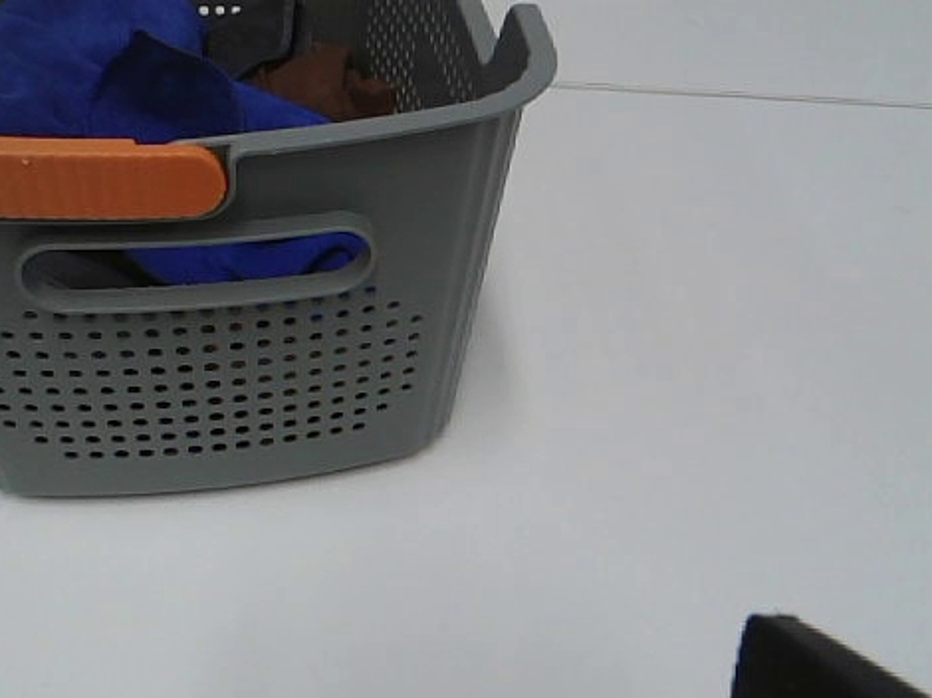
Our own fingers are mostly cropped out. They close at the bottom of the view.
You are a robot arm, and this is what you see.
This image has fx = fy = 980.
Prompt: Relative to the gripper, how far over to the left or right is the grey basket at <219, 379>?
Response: left 0.048 m

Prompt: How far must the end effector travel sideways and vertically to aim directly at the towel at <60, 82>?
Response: left 0.138 m and up 0.061 m

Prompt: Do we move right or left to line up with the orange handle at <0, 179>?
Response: left

